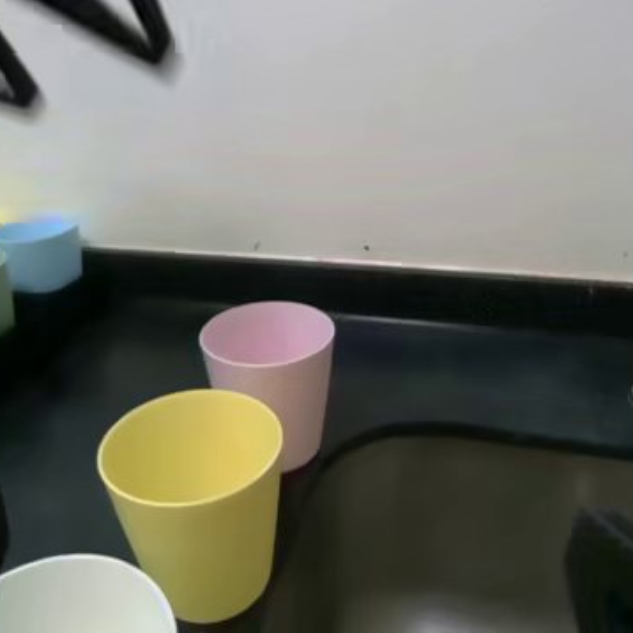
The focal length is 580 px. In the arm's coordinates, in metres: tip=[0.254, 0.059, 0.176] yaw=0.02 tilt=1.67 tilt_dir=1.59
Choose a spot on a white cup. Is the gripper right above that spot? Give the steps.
White cup: at (78, 600)
Spot straight below the gripper: below the picture
Gap right in the picture ≈ -0.104 m
Gap up in the picture ≈ 0.074 m
Picture right, in the arm's axes = (cos(yaw), sin(yaw)) = (cos(0.02), sin(0.02)) = (1.000, 0.020)
Picture up, in the arm's axes = (-sin(yaw), cos(yaw)) = (-0.020, 1.000)
Move = gap right × picture right + gap up × picture up = -0.104 × (1.000, 0.020) + 0.074 × (-0.020, 1.000) = (-0.105, 0.072) m
Goal = tip + move = (0.254, 0.059) + (-0.105, 0.072) = (0.149, 0.131) m
Distance to move = √((-0.105)² + 0.072²) = 0.127 m
Lined up (within 0.02 m)? 0.127 ≥ 0.02, so no
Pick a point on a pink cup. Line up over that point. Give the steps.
Pink cup: at (273, 375)
Spot straight below the gripper: below the picture
Gap right in the picture ≈ -0.030 m
Gap up in the picture ≈ 0.187 m
Picture right, in the arm's axes = (cos(yaw), sin(yaw)) = (cos(0.02), sin(0.02)) = (1.000, 0.020)
Picture up, in the arm's axes = (-sin(yaw), cos(yaw)) = (-0.020, 1.000)
Move = gap right × picture right + gap up × picture up = -0.030 × (1.000, 0.020) + 0.187 × (-0.020, 1.000) = (-0.034, 0.186) m
Goal = tip + move = (0.254, 0.059) + (-0.034, 0.186) = (0.220, 0.245) m
Distance to move = √((-0.034)² + 0.186²) = 0.189 m
Lined up to begin with (within 0.02 m)? 0.189 ≥ 0.02, so no
